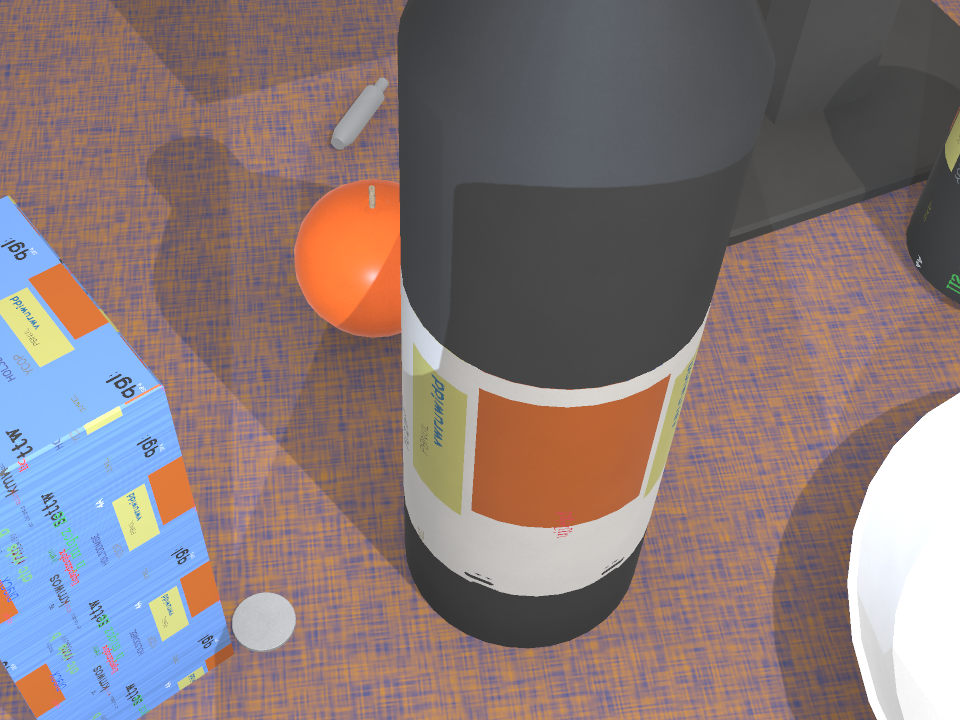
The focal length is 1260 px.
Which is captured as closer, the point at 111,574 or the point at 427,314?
the point at 427,314

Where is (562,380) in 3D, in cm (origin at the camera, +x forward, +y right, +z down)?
(32.5, 2.1, 0.5)

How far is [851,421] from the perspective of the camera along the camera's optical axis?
518 mm

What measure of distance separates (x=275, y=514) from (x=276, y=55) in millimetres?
273

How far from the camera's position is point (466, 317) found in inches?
12.53

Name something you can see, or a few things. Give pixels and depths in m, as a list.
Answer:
- coin (263, 622): 0.450 m

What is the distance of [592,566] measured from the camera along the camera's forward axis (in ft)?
1.350

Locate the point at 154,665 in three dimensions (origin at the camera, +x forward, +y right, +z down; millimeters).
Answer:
(411, -106, 100)

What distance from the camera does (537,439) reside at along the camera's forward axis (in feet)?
1.137

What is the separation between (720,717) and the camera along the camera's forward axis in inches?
17.21

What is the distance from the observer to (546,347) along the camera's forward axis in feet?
1.032

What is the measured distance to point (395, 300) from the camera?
1.630 ft

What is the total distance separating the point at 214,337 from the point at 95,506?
0.204 meters

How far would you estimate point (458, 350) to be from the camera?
0.331 m

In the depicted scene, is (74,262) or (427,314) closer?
(427,314)

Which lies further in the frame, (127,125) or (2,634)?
(127,125)

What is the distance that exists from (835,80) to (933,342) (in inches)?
5.66

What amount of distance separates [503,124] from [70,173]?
0.378 metres
